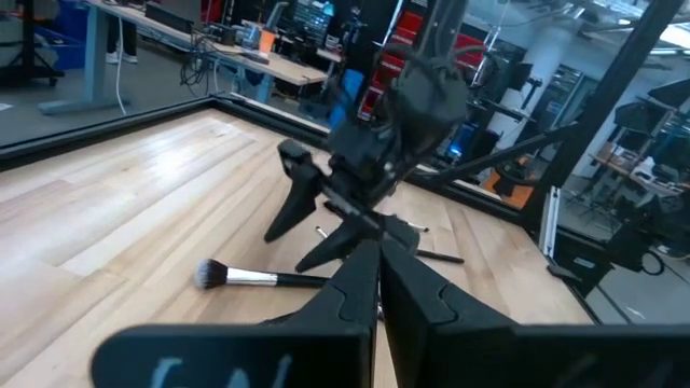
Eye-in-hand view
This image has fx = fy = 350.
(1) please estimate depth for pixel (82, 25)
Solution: I'd estimate 263.0 centimeters.
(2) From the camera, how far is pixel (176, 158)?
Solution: About 48.5 centimeters from the camera.
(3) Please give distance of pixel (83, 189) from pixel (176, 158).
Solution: approx 13.8 centimeters
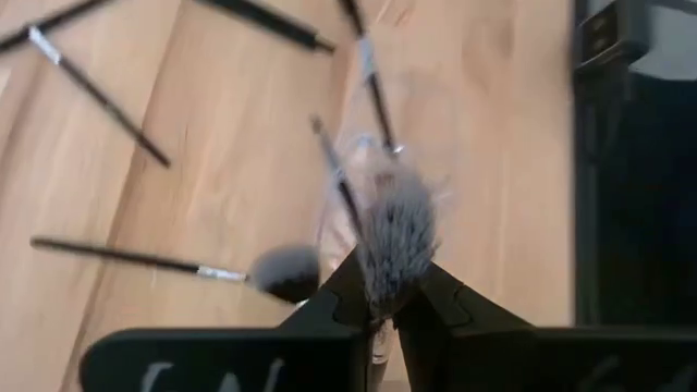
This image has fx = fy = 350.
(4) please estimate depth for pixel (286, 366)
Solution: I'd estimate 3.5 centimeters.
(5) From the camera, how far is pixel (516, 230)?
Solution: About 27.4 centimeters from the camera.
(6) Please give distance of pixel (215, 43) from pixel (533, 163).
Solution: approx 26.9 centimeters
